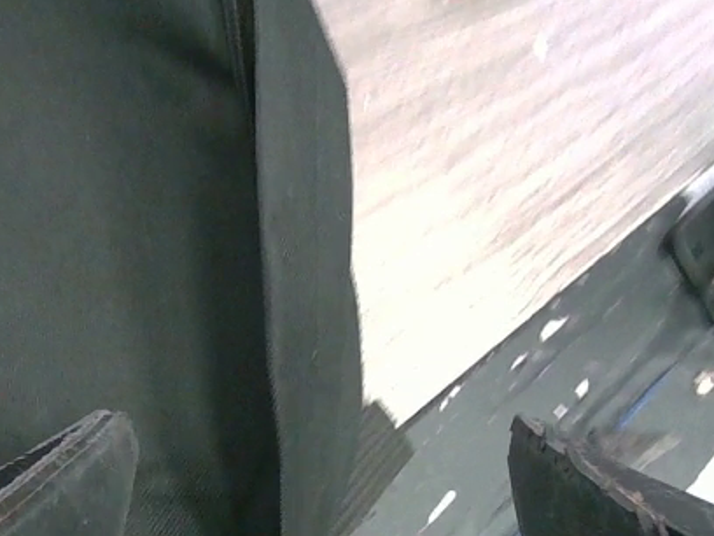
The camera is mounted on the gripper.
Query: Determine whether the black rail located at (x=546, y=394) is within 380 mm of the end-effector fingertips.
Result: Yes.
